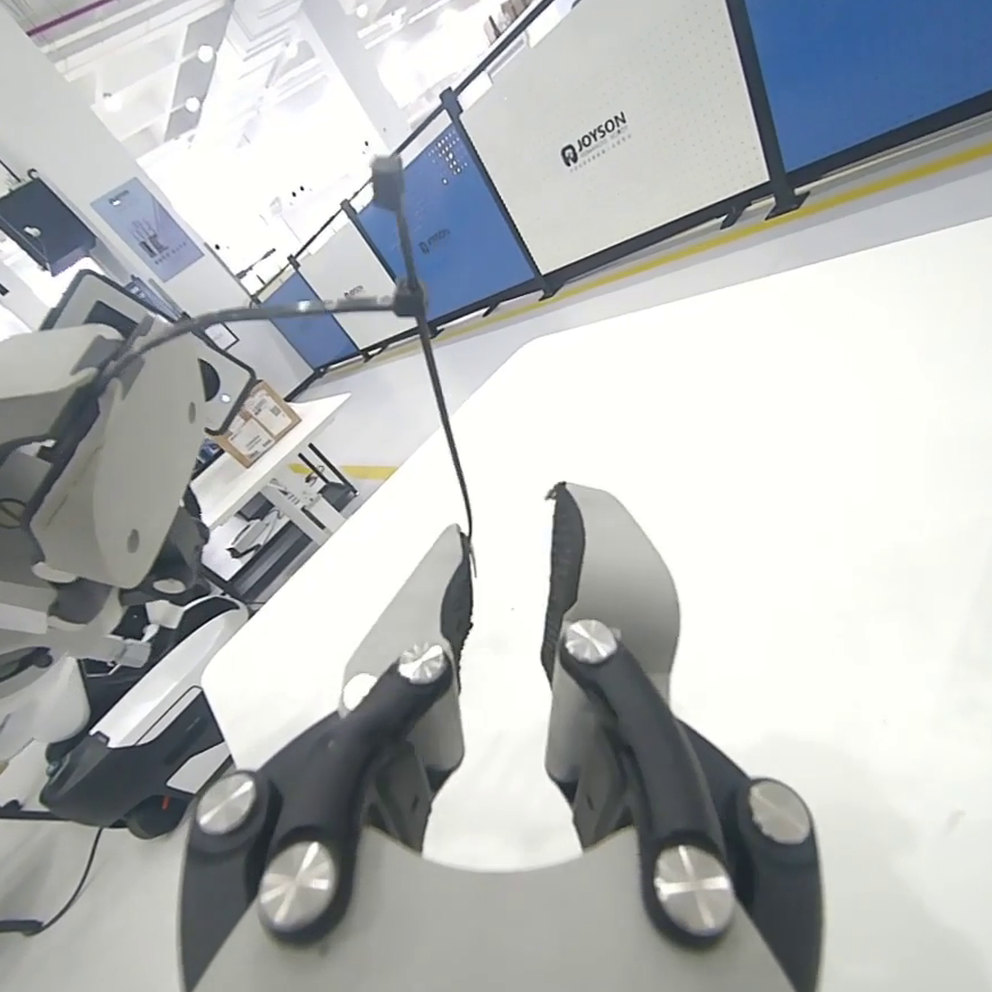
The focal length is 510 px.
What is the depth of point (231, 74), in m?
3.956
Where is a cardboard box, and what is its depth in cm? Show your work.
Position in the image: (264, 415)
Edge pixels: (226, 453), (282, 397)
Size in pixels = √((282 − 226)² + (453 − 397)²) = 79 px
Real size ≈ 25.2 cm
Distance from the camera = focal length × real size ÷ size in pixels = 510 × 25.2 ÷ 79 = 162.7 cm
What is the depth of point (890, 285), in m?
0.353
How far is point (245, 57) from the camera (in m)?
3.949
